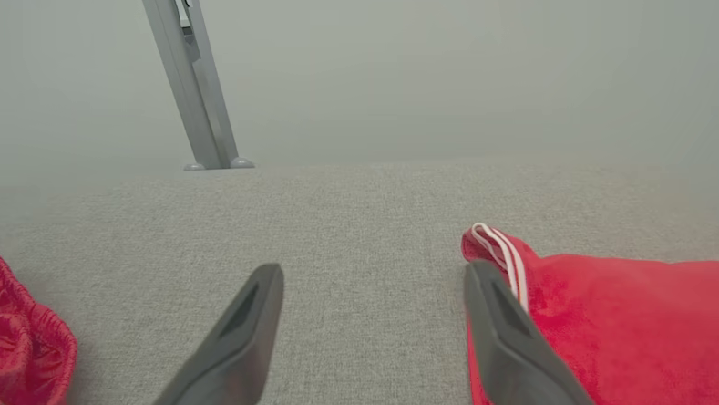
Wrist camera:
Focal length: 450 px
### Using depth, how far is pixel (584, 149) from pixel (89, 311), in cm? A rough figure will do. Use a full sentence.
The segment joining pixel (584, 149) and pixel (89, 311) has a length of 68cm.

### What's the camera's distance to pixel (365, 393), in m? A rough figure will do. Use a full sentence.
From where the picture was taken, pixel (365, 393) is about 0.21m away.

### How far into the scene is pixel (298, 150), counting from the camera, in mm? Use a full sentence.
The camera sees pixel (298, 150) at a depth of 736mm.

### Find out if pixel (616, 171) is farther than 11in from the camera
Yes.

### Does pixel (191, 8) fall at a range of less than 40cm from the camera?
No.

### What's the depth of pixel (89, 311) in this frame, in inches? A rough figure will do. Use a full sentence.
Relative to the camera, pixel (89, 311) sits at a depth of 10in.

